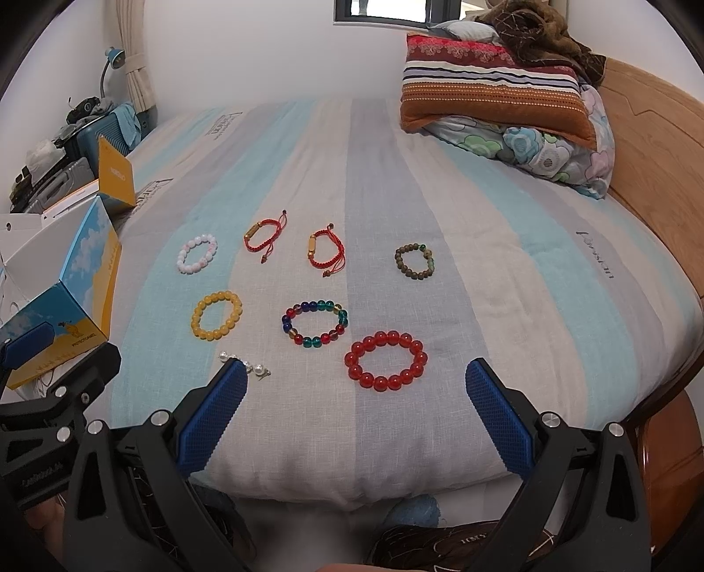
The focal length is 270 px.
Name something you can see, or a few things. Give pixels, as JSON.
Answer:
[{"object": "red bead bracelet", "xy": [386, 361]}]

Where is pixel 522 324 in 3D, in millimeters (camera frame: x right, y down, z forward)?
(203, 46, 292)

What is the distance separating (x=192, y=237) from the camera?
0.373 meters

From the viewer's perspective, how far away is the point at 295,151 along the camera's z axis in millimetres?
644

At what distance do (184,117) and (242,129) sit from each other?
1.642ft

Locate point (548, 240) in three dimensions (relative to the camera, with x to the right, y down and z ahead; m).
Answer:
(0.351, -0.085, 0.410)

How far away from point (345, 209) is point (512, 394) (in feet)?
1.306

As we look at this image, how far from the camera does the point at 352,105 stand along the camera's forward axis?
0.954 meters

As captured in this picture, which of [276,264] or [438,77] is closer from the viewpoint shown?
[276,264]

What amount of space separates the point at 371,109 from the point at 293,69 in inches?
17.13

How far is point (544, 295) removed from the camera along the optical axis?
1.061ft

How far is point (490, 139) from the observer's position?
2.311 ft

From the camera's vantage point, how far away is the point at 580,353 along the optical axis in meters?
0.258

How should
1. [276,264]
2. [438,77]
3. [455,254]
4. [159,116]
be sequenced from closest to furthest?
[276,264]
[455,254]
[438,77]
[159,116]

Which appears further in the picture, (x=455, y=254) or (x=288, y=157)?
(x=288, y=157)

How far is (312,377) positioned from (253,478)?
0.385 feet

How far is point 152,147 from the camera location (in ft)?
2.460

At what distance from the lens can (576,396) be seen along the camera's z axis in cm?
22.2
